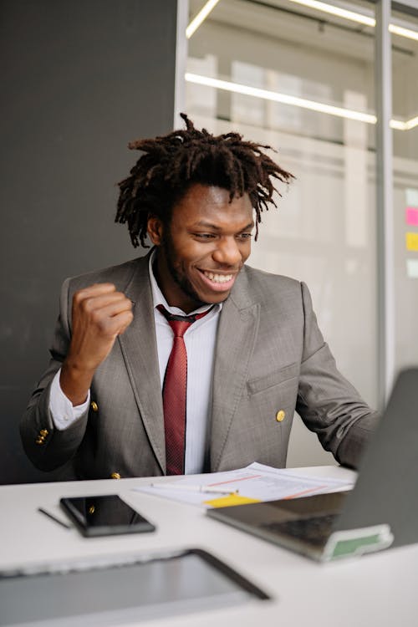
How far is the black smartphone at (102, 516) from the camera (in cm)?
78.2
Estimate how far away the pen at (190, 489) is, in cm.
99.8
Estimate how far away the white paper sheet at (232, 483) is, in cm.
102.8
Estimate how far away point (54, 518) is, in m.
0.802
